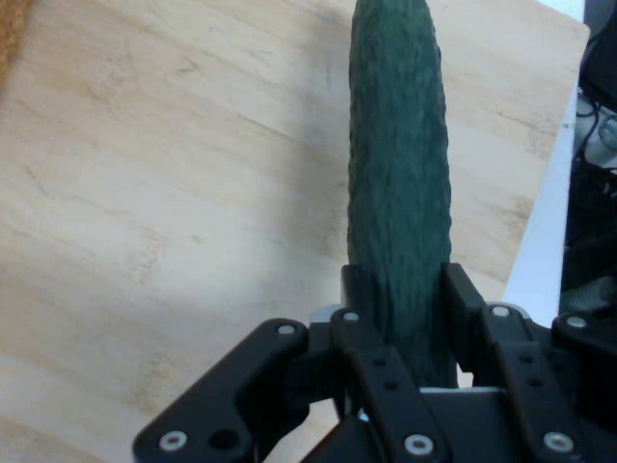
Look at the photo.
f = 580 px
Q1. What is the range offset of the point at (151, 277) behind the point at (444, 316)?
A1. Approximately 87 mm

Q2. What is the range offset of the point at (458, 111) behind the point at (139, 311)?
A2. Approximately 52 mm

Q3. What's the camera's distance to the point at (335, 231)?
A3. Approximately 289 mm

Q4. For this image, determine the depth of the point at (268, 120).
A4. Approximately 300 mm

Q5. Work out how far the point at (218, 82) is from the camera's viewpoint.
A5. Approximately 302 mm

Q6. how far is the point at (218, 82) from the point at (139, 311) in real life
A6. Approximately 123 mm

